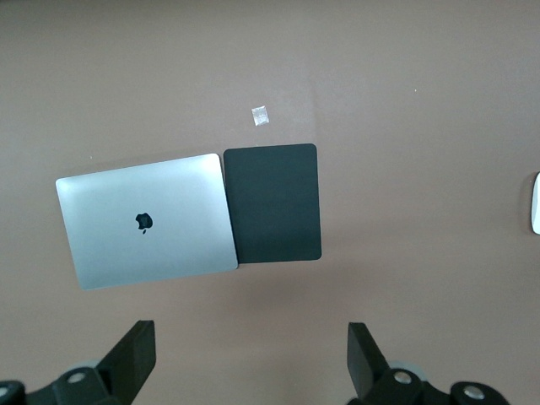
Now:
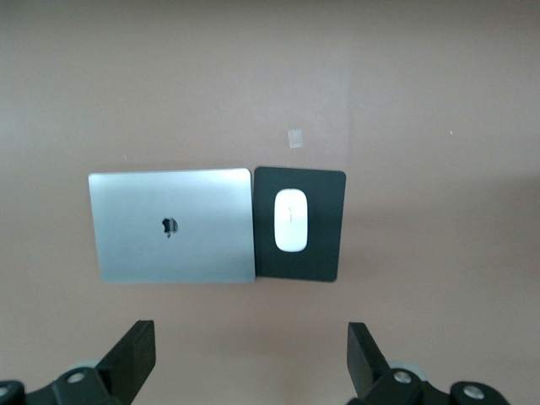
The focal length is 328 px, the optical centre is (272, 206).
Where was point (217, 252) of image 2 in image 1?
[195, 243]
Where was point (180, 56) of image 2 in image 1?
[135, 48]
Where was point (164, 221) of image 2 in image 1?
[138, 217]
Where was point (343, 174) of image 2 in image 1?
[313, 146]
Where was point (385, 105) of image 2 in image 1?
[345, 71]
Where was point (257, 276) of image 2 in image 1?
[240, 262]
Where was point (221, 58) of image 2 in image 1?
[176, 45]
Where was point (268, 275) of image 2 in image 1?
[251, 260]
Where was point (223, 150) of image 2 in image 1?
[189, 138]
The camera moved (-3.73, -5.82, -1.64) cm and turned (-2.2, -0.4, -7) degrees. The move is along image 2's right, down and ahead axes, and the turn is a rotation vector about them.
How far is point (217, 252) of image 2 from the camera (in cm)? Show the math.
In image 1: (195, 243)
Lens distortion: small
Corrected for the turn = (195, 243) rotated by (2.2, 0.4, 7) degrees = (194, 221)
Disparity in y = 221 - 252 = -31 px
Pixels from centre = 221 - 206 = 15 px
Depth = (focal length · move down - pixels from centre · move ahead) / disparity = (328 · (-5.82) - 15 · (-1.64)) / (-31) = (-1908.96 - (-24.6)) / (-31) = -1884.36 / (-31) = 60.8 cm
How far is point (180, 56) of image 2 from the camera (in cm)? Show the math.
In image 1: (135, 48)
Lens distortion: small
Corrected for the turn = (135, 48) rotated by (2.2, 0.4, 7) degrees = (156, 17)
Disparity in y = 17 - 56 = -39 px
Pixels from centre = 17 - 206 = -189 px
Depth = (focal length · move down - pixels from centre · move ahead) / disparity = (328 · (-5.82) - (-189) · (-1.64)) / (-39) = (-1908.96 - 309.96) / (-39) = -2218.92 / (-39) = 56.9 cm
